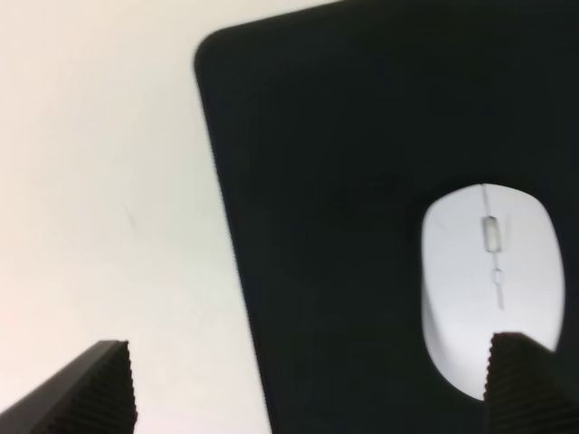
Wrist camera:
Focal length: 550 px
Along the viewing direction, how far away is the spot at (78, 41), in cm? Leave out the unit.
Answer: 26.3
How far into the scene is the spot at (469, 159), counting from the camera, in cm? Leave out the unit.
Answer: 26.3
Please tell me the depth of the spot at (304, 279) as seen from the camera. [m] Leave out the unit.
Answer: 0.273
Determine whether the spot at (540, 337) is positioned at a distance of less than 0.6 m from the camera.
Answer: Yes.
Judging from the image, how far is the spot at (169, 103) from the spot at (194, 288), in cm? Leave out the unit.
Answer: 9.1
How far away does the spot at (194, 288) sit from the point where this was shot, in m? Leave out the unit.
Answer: 0.273
